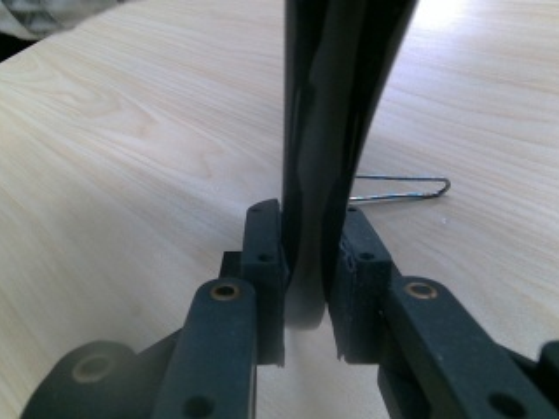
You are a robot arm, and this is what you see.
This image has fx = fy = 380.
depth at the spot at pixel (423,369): 58 mm
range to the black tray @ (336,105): 58 mm
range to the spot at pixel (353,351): 81 mm
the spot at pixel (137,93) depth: 327 mm
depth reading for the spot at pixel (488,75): 260 mm
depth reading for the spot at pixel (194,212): 226 mm
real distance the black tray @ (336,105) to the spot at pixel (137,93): 312 mm
